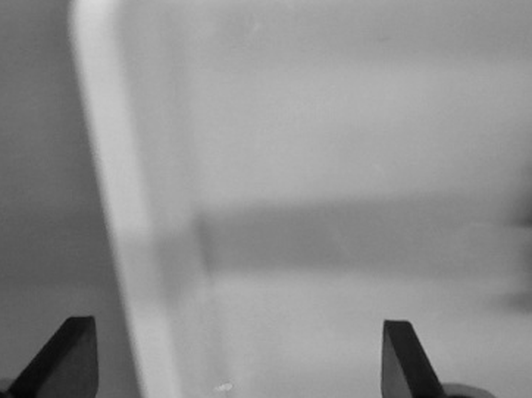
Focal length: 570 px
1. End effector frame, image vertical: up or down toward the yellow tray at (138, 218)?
up
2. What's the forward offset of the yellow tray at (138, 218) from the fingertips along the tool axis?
1.8 inches
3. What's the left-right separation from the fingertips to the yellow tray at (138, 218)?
left 1.6 inches
